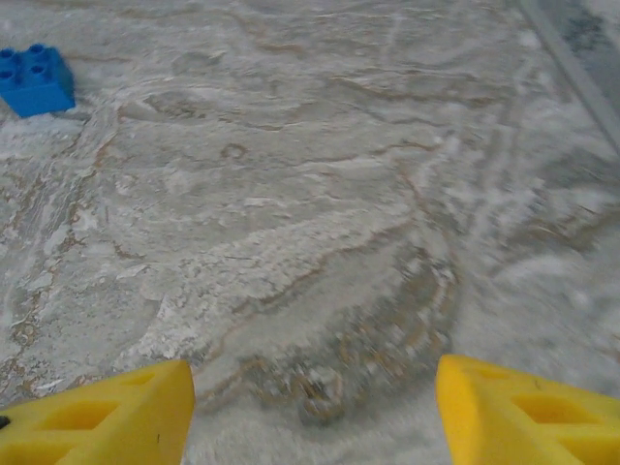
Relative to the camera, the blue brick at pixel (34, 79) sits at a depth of 213 mm.
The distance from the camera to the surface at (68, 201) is 203 mm.
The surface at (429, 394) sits 171 mm from the camera.
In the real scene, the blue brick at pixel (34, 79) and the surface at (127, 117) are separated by 51 mm, point to point.
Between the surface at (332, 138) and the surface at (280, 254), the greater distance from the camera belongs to the surface at (332, 138).
